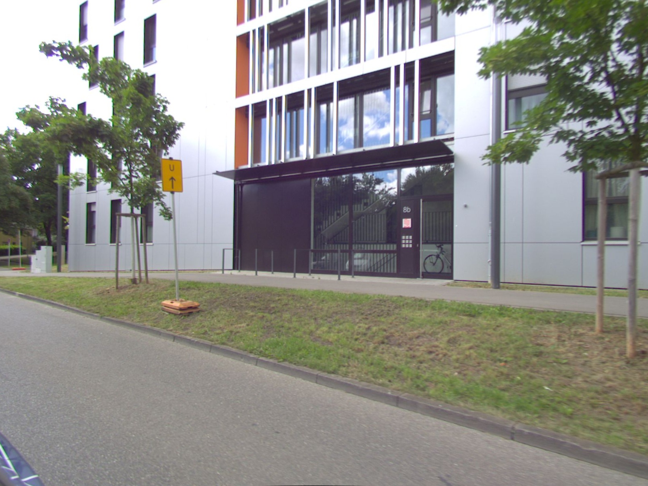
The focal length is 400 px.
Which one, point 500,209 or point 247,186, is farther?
point 247,186

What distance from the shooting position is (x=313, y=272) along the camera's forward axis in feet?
44.1

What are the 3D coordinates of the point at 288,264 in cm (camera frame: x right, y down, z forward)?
(-128, 75, 1448)

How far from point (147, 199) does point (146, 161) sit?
149cm

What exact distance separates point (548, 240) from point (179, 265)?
14.1m

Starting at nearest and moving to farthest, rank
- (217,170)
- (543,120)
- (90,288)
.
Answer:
(543,120) < (90,288) < (217,170)

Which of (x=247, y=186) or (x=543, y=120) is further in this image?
(x=247, y=186)

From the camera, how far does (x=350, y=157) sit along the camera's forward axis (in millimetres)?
12430

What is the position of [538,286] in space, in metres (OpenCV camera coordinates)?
(4.71, 0.92, 8.96)

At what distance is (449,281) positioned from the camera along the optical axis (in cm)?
1012

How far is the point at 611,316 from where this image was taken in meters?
4.93

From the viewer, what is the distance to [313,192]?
1429 cm

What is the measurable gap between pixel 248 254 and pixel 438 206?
770 centimetres

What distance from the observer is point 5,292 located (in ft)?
42.9

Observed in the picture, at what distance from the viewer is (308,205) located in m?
14.0

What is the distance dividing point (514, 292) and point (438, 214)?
331 inches

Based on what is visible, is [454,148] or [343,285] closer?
[343,285]

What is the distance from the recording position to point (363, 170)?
13229mm

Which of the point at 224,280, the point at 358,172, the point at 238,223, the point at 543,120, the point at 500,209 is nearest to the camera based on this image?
the point at 543,120

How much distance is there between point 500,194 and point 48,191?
60.0 metres

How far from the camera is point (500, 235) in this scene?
9.22 meters

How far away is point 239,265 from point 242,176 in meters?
3.37

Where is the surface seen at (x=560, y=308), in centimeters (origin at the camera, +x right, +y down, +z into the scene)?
(349, 93, 603)
